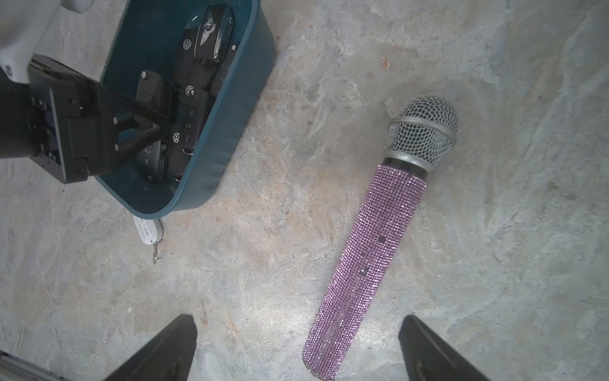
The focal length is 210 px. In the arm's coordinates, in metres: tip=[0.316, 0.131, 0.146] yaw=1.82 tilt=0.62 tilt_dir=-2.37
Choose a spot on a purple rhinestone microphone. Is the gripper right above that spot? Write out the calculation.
Purple rhinestone microphone: at (423, 126)
Spot straight below the gripper: (336, 266)
Offset right in the picture ≈ 0.068 m
Offset up in the picture ≈ 0.104 m
Picture right, in the arm's axes = (cos(yaw), sin(yaw)) = (cos(1.82), sin(1.82)) = (-0.247, 0.969)
Picture up, in the arm's axes = (-sin(yaw), cos(yaw)) = (-0.969, -0.247)
Move = offset right × picture right + offset up × picture up = 0.068 × (-0.247, 0.969) + 0.104 × (-0.969, -0.247) = (-0.118, 0.040) m
Goal = tip + move = (0.316, 0.131) + (-0.118, 0.040) = (0.198, 0.171) m
Length of the move = √((-0.118)² + 0.040²) = 0.125 m
Lined up (within 0.02 m)? 0.125 ≥ 0.02, so no
